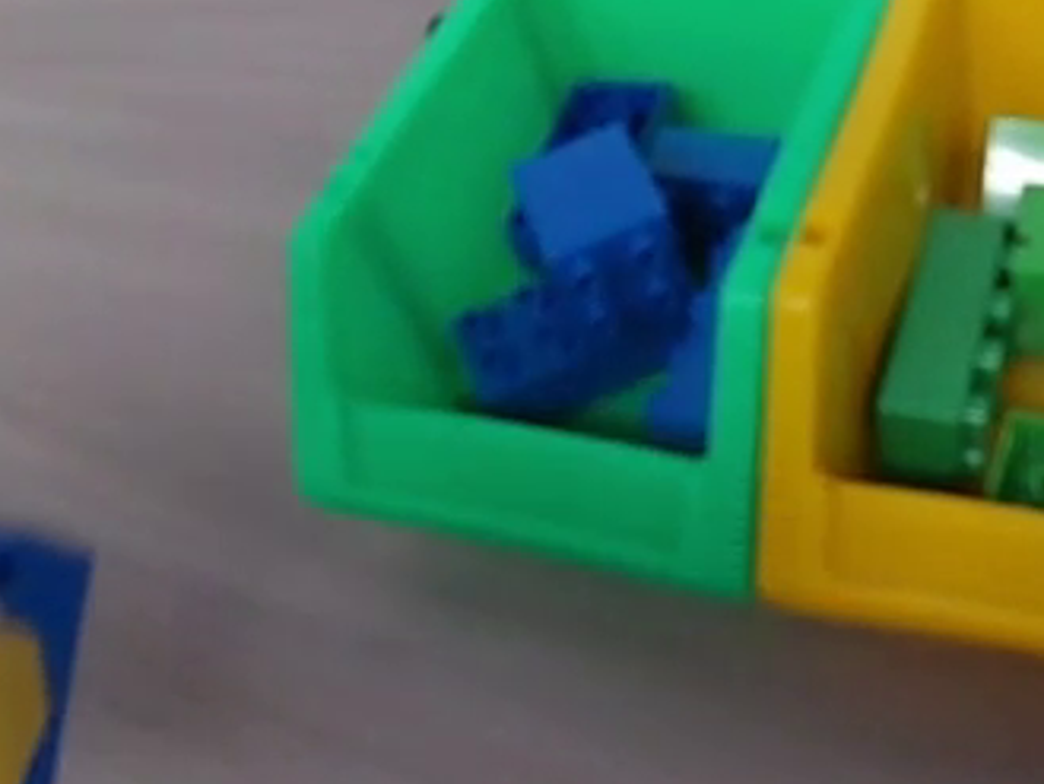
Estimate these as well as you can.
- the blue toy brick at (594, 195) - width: 0.034 m
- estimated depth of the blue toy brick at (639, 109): 0.394 m
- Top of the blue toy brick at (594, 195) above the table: 0.057 m
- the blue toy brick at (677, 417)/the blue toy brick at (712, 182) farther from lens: the blue toy brick at (712, 182)
